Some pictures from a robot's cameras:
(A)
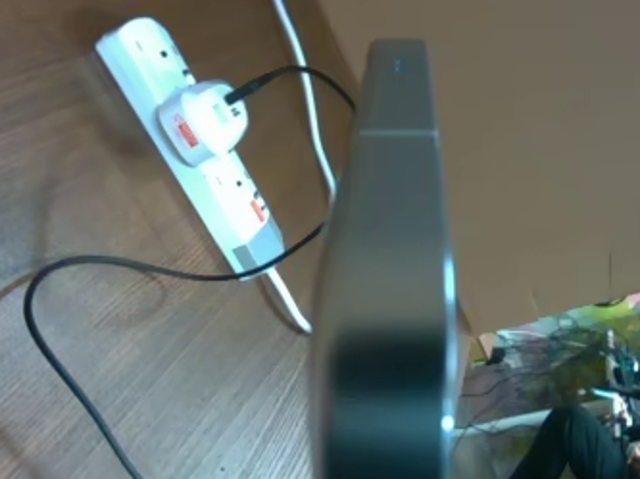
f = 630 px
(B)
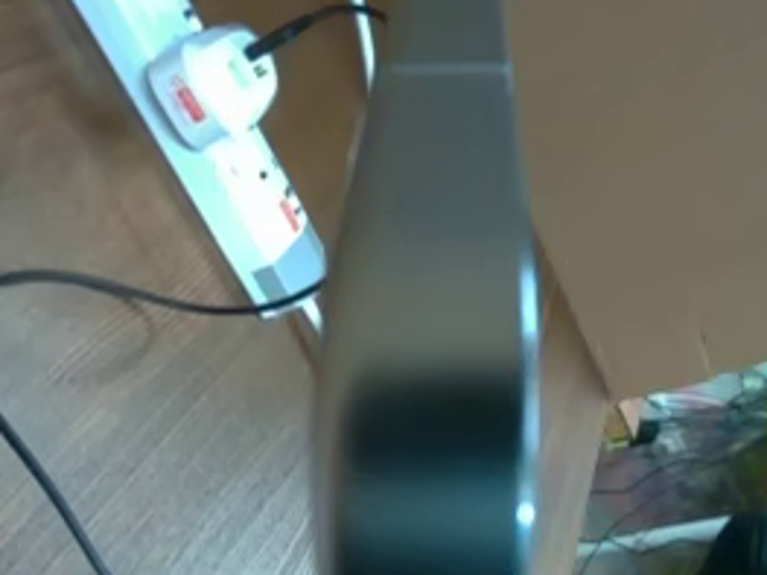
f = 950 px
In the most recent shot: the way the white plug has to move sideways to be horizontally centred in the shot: right.
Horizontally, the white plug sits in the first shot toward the left.
